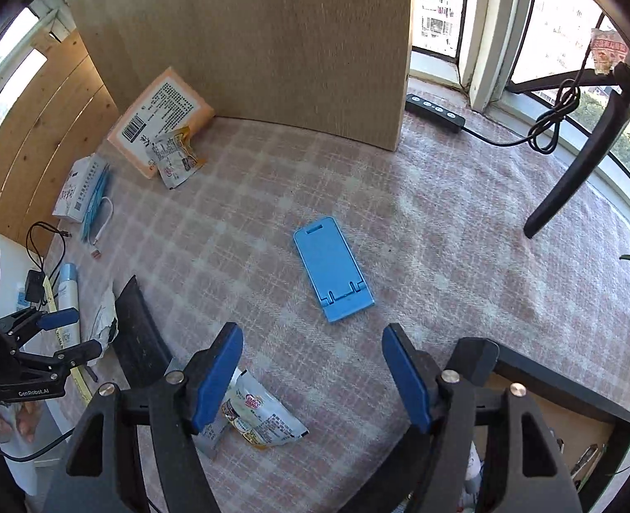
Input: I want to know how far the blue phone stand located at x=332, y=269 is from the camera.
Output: Approximately 187 millimetres.
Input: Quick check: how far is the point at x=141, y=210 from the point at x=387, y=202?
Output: Approximately 275 millimetres.
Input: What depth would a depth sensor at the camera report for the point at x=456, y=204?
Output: Approximately 184 millimetres.
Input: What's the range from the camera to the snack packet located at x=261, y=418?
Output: Approximately 147 millimetres.
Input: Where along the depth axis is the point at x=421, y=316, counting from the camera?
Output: Approximately 167 millimetres.
